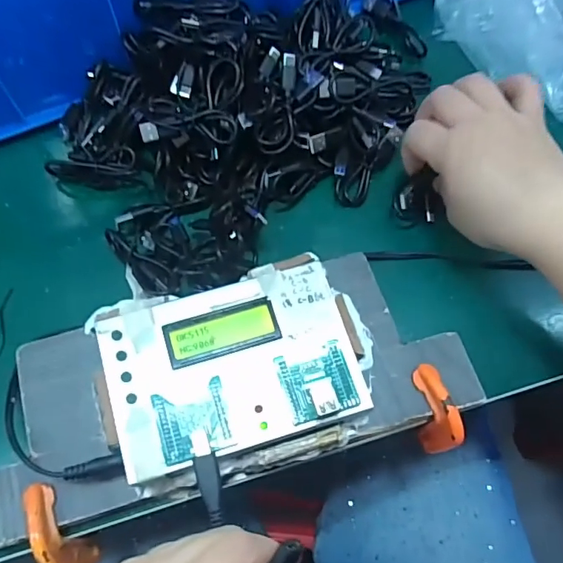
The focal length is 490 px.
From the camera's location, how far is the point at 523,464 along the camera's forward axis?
979mm

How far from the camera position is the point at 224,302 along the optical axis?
29.6 centimetres

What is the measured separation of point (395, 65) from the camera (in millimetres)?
417

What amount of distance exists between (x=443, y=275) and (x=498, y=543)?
25.2cm

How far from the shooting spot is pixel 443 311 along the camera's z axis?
13.65 inches

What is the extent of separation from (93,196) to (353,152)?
200mm

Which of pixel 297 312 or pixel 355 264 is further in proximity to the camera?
pixel 355 264

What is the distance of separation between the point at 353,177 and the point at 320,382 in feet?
0.58

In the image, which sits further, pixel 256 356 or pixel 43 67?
pixel 43 67

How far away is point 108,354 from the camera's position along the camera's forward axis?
0.924ft

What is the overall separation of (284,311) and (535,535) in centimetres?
97.3

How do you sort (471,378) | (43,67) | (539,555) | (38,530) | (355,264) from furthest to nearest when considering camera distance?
(539,555), (43,67), (355,264), (471,378), (38,530)

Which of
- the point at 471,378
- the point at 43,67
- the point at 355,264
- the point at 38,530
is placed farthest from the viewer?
the point at 43,67

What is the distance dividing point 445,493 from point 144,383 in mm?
316

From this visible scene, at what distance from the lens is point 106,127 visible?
373 mm

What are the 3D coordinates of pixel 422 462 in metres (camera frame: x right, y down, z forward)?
(0.140, 0.180, 0.466)

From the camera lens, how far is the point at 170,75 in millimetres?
389

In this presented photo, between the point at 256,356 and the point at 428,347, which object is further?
the point at 428,347

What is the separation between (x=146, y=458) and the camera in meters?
0.26

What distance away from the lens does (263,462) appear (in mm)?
274

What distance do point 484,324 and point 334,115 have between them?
0.620 ft

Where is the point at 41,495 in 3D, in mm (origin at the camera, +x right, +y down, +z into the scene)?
(-136, 122, 267)

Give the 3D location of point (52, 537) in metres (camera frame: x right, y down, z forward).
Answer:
(-0.127, 0.142, 0.257)
